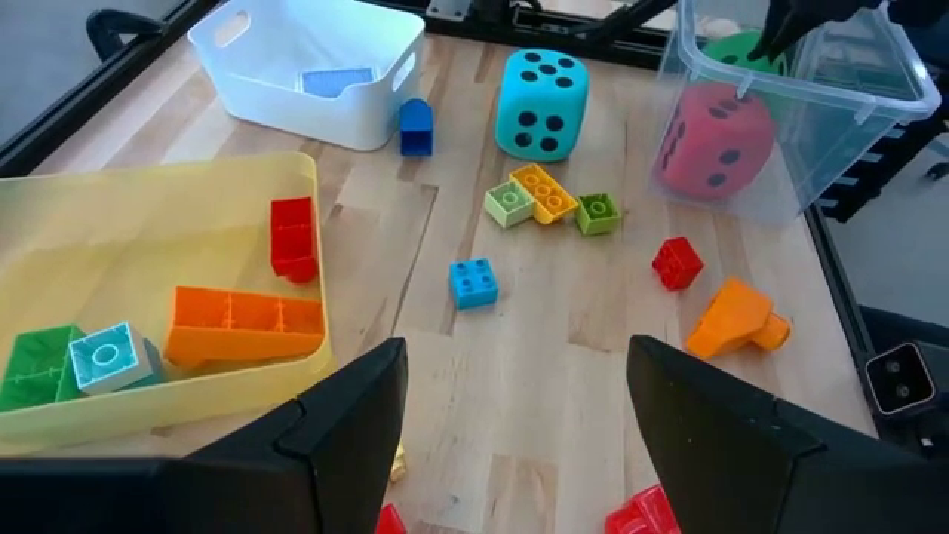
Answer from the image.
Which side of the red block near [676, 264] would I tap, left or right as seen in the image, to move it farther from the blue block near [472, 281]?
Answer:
left
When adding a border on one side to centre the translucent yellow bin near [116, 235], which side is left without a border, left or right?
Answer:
right
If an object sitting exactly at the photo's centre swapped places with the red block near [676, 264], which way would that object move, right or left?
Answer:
right
